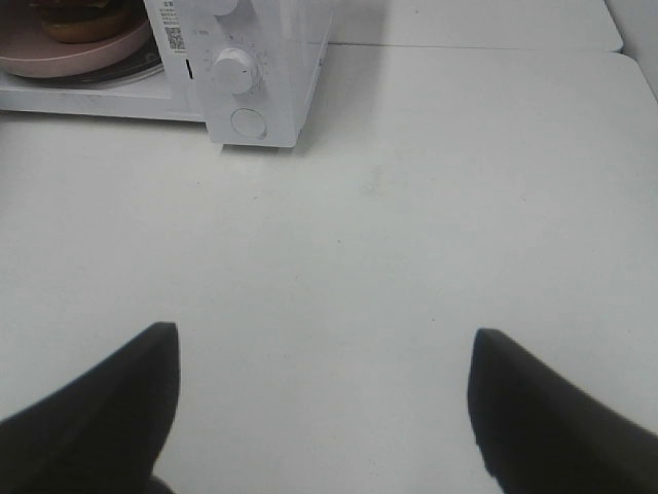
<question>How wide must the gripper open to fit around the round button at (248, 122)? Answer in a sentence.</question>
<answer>Edge to edge, the round button at (248, 122) spans 3.5 cm.</answer>
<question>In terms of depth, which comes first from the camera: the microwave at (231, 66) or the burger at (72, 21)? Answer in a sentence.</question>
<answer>In this photo, of the microwave at (231, 66) and the burger at (72, 21), the one closer to the camera is the microwave.</answer>
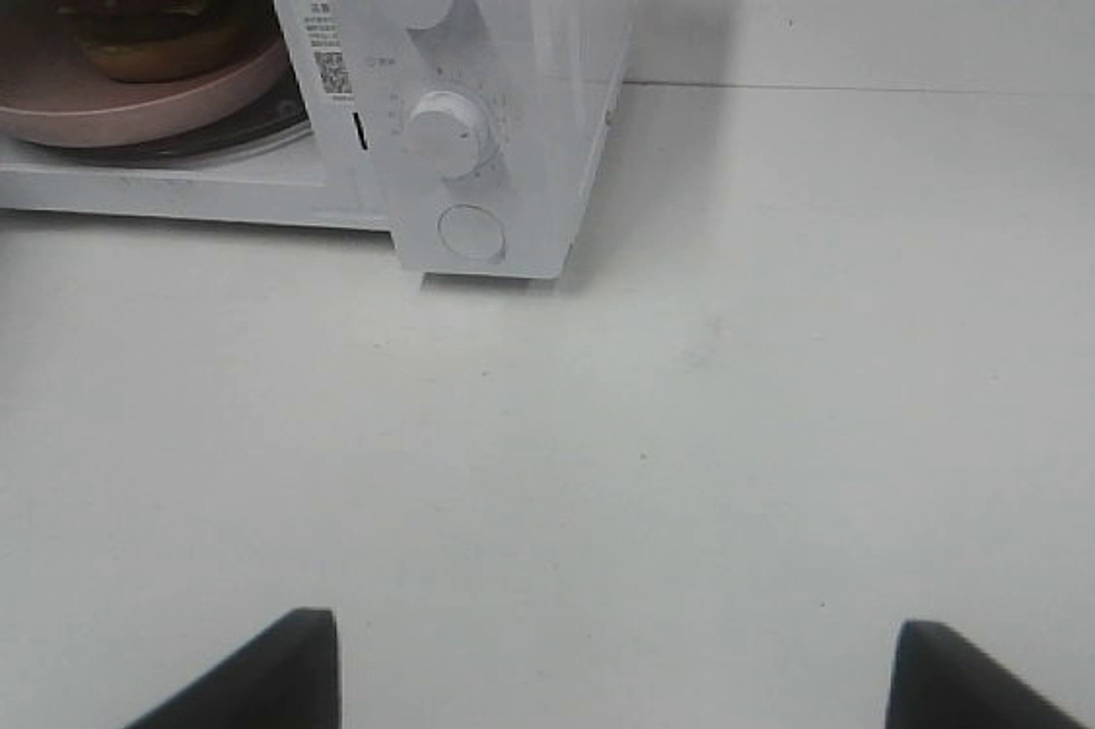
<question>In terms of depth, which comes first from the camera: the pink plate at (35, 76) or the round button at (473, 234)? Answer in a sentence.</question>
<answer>In this photo, of the pink plate at (35, 76) and the round button at (473, 234), the one closer to the camera is the round button.</answer>
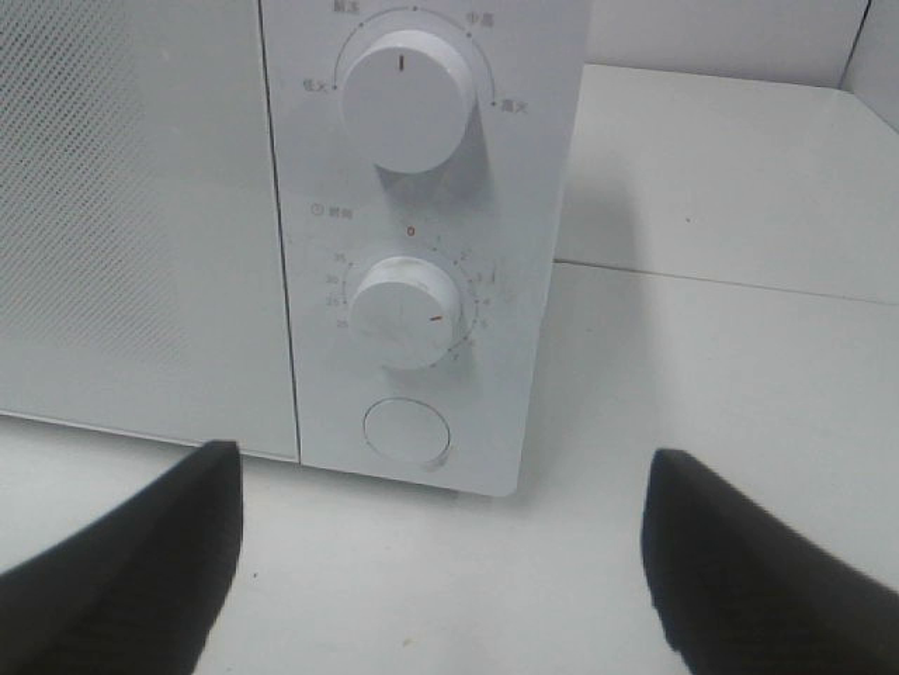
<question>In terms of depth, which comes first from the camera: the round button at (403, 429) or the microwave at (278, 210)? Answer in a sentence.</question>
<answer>In this photo, of the round button at (403, 429) and the microwave at (278, 210), the one closer to the camera is the microwave.</answer>
